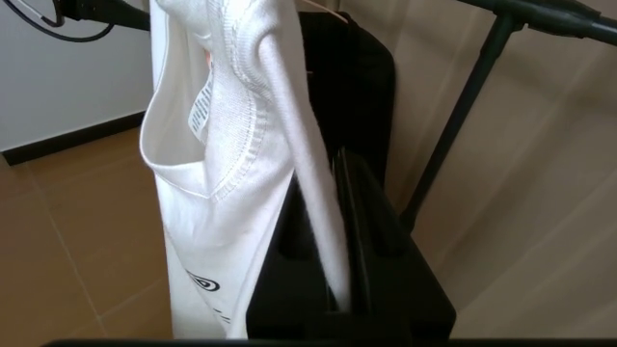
checking depth order, the spot at (75, 284) or the spot at (72, 134) nearer the camera? Reply in plain English. The spot at (75, 284), it seems.
Say whether the spot at (459, 178) sits closer to the lens than the spot at (58, 287) does. (yes/no) Yes.
Give the depth of the spot at (13, 26) relative to the camera. Reply in plain English. About 129.1 centimetres.
please estimate depth for the spot at (67, 72)
Reply in plain English. Depth: 150.2 centimetres.
